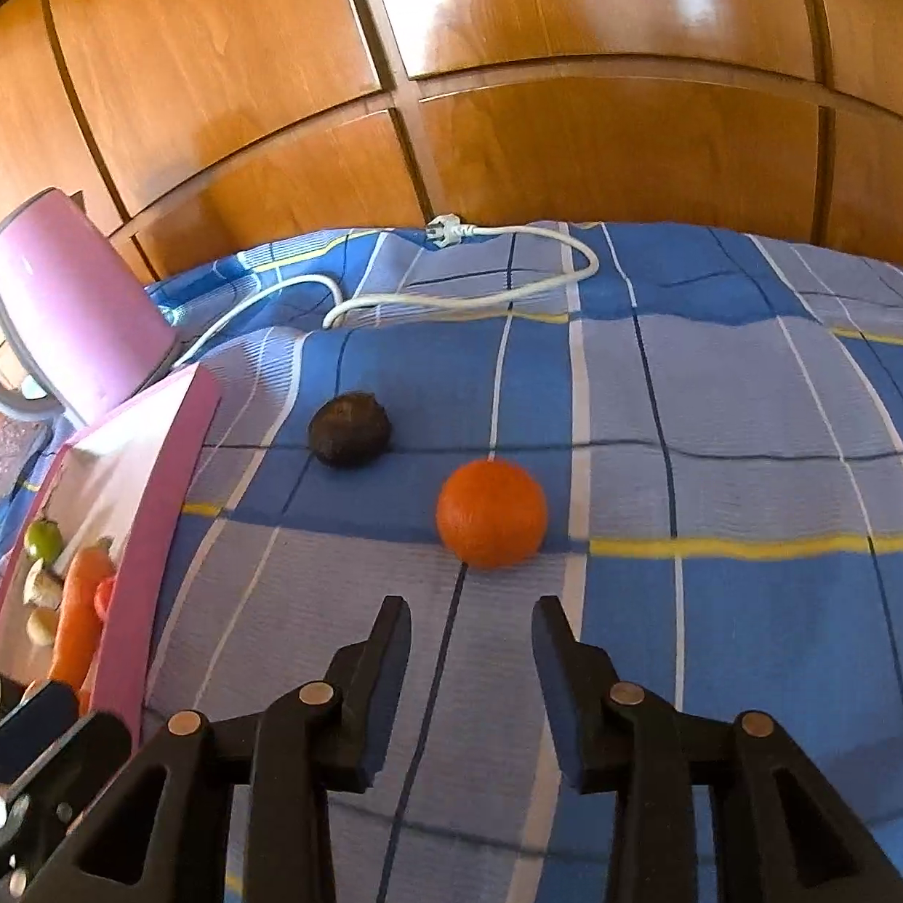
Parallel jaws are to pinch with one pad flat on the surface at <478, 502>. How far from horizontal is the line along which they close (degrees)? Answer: 68
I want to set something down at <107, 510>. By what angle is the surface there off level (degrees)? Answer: 1
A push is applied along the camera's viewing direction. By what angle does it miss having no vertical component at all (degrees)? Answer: 47
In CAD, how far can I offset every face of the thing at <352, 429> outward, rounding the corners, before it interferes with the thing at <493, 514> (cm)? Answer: 6.0
